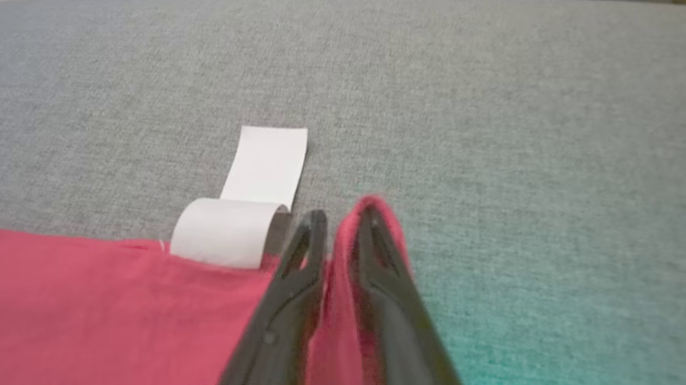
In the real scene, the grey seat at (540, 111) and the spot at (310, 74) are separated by 8.7cm, point to point.
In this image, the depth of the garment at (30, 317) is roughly 10.5cm.
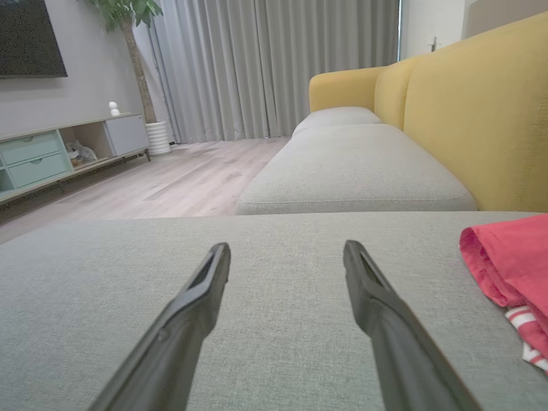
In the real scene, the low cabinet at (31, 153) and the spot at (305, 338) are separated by 237.8cm, point to point.
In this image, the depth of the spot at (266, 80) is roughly 356.3cm.
